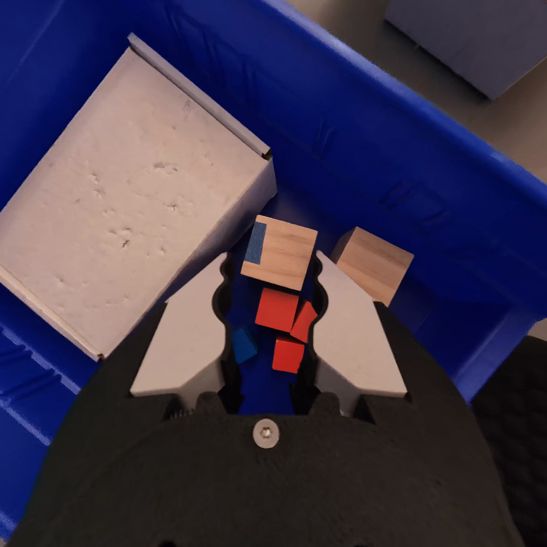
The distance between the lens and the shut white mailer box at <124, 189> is 5.1 inches.
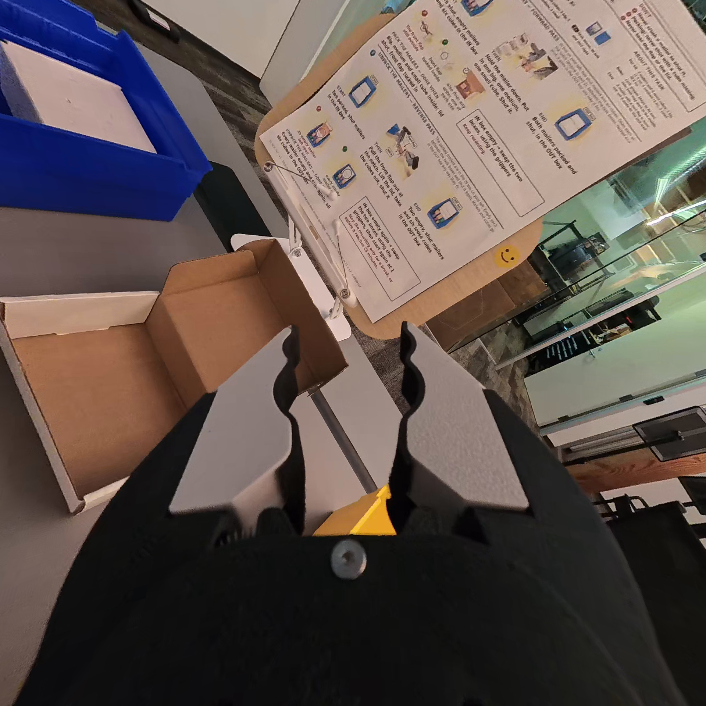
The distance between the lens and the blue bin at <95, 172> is 11.3 inches.
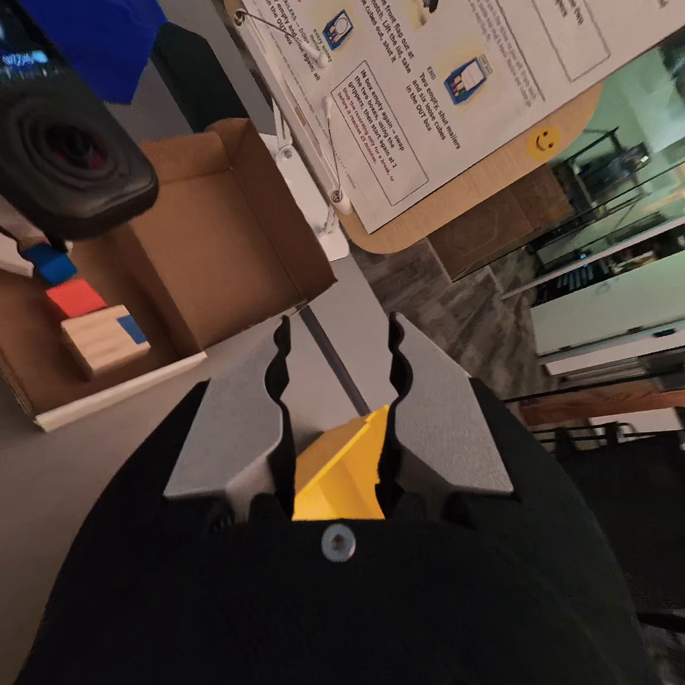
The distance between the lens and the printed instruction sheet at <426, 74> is 10.0 inches.
